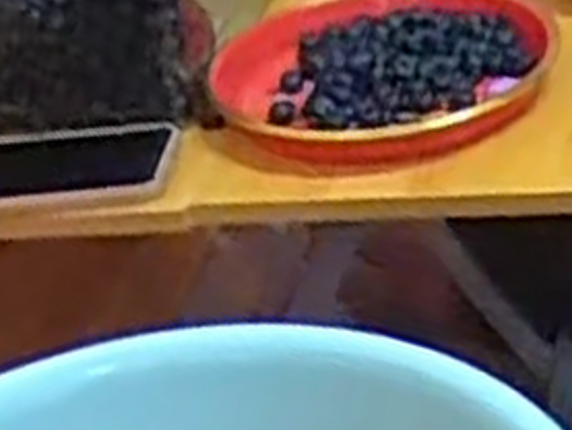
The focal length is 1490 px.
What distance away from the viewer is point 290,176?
0.887 metres

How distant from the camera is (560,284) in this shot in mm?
1308

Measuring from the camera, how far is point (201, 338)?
572 millimetres

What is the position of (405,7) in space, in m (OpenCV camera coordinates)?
(0.080, -0.140, 1.007)

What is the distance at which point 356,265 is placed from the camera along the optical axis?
1.268 metres

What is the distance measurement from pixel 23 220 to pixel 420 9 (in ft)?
0.950

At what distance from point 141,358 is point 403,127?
1.111 feet

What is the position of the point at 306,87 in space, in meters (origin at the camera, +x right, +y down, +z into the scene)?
(0.013, -0.080, 0.953)

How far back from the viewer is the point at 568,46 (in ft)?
3.271

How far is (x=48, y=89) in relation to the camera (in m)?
0.960

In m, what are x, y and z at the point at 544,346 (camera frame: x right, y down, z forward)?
(0.236, 0.121, 1.362)

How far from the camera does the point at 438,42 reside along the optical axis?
37.43 inches

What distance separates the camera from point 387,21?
991 mm

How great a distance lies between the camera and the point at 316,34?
3.321 ft
